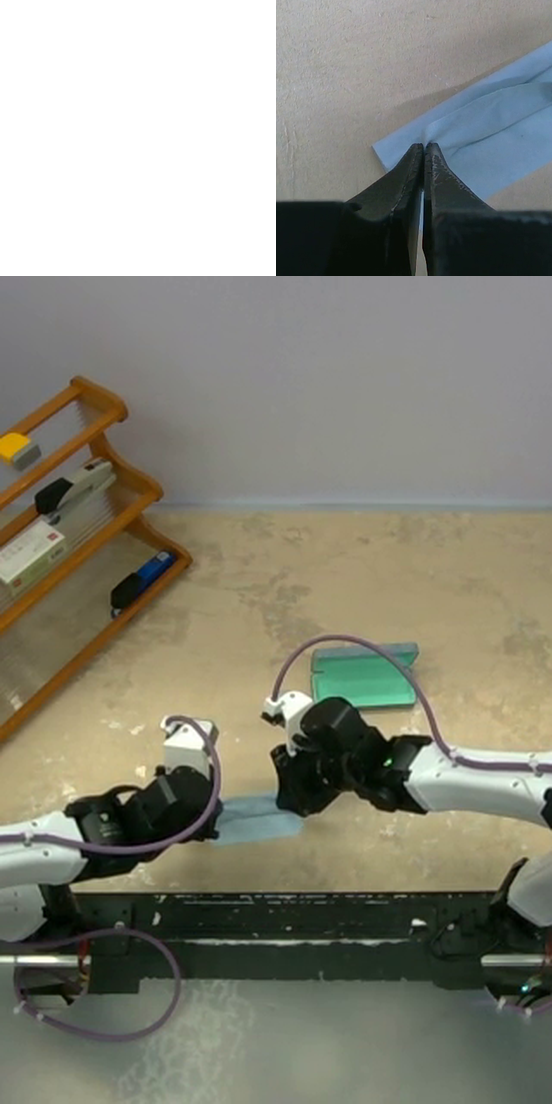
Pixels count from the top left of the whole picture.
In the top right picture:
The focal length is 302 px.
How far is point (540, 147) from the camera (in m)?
0.20
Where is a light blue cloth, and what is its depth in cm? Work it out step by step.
Location: (499, 135)
Edge pixels: (466, 88), (519, 179)
Size in the image = √((519 − 466)² + (179 − 88)²) = 105 px
True size ≈ 6.9 cm
Distance = focal length × true size ÷ size in the image = 302 × 6.9 ÷ 105 = 19.8 cm
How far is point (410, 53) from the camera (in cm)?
17.2
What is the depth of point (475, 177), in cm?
18.4
